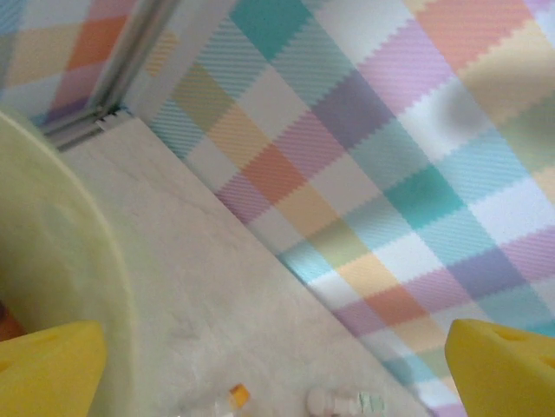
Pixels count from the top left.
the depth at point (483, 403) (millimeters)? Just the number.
79
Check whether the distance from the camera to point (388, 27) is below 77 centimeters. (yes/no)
Yes.
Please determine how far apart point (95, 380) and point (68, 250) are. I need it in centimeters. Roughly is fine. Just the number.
12
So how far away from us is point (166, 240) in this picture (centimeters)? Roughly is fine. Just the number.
54
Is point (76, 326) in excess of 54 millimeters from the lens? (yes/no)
Yes.
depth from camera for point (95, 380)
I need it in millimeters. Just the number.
89
